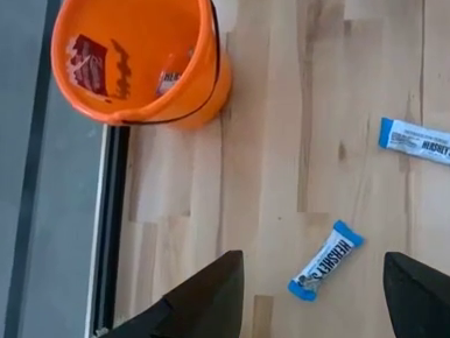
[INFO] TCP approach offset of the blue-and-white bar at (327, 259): 254 millimeters.
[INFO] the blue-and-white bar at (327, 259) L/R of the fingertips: Right.
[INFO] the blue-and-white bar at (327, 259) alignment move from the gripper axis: Right by 37 millimeters, down by 136 millimeters.
